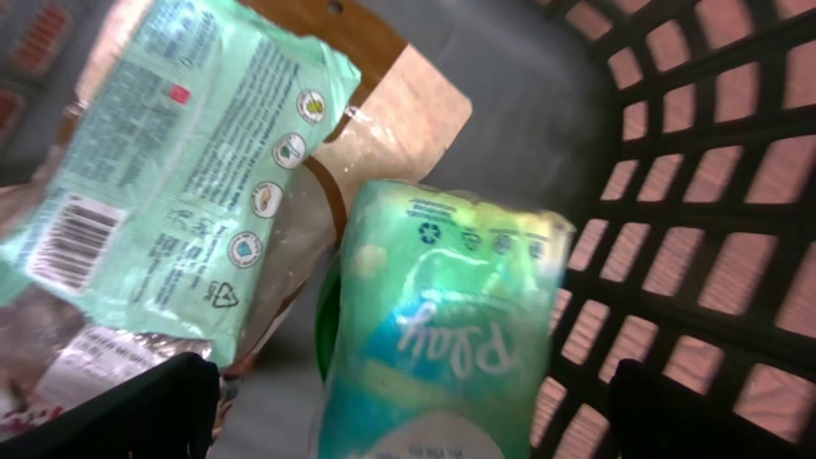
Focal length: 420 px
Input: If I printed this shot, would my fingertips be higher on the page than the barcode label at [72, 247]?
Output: No
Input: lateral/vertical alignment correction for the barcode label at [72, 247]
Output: Left by 4.1 in, up by 0.5 in
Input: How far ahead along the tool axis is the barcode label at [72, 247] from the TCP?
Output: Approximately 1.6 in
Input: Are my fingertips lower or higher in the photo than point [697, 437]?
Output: Higher
